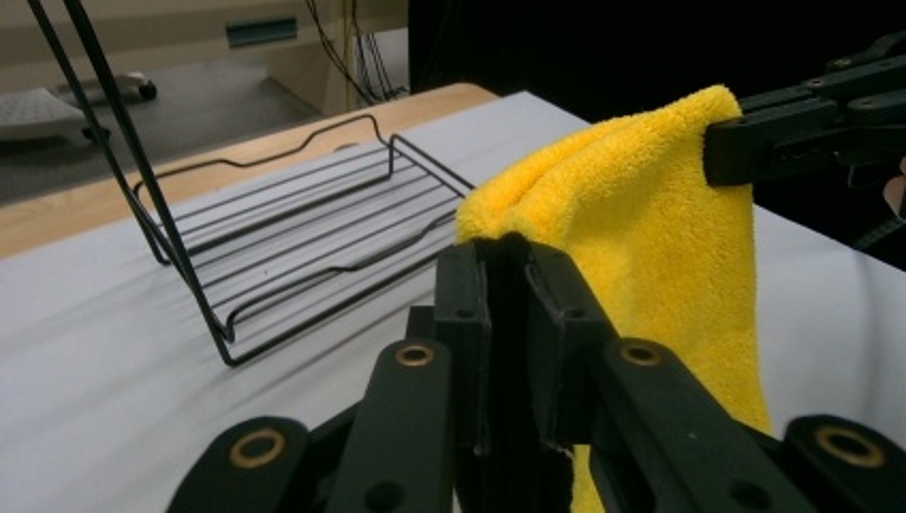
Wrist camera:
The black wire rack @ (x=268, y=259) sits 33 centimeters from the camera.
